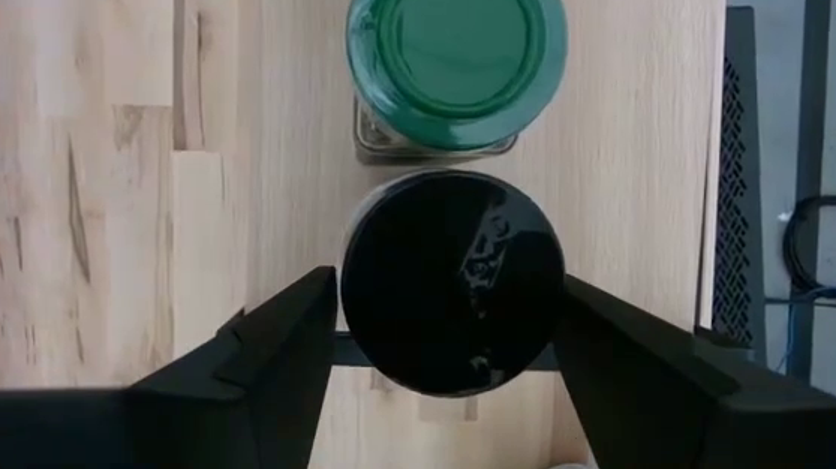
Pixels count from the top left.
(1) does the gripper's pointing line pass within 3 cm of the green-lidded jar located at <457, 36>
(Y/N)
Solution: N
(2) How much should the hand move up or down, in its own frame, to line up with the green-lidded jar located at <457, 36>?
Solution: up 5.4 cm
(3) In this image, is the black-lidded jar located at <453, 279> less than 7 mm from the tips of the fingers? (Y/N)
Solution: N
